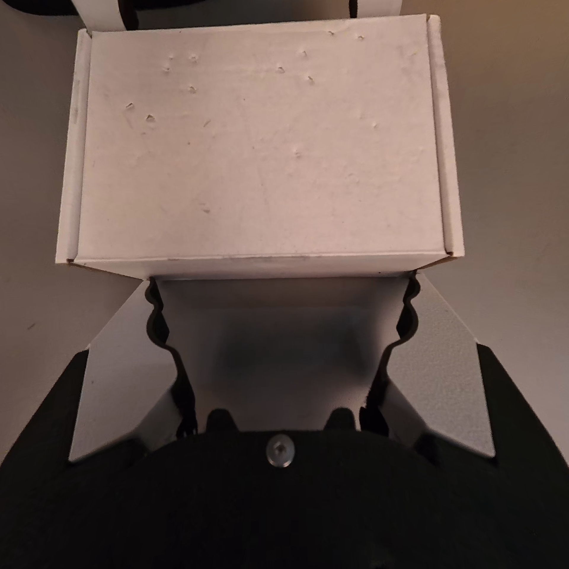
Distance of the point at column 413, row 281 from the lens in mm? Digits only.
113
quick check: the point at column 511, row 184 or the point at column 15, row 16 closer to cam?
point at column 511, row 184
Which is at a greater distance from the camera, the point at column 466, row 409 or the point at column 364, row 248?
point at column 364, row 248
Could you estimate how far the point at column 192, row 380 is from the camera in mm? Digits only.
140
Based on this photo, what's the distance between the point at column 354, row 308 and the point at column 511, row 184 in mm? Digits only.
124
Please report the distance between the lens and the point at column 354, row 308. Report lengths in mm. Digits only.
142
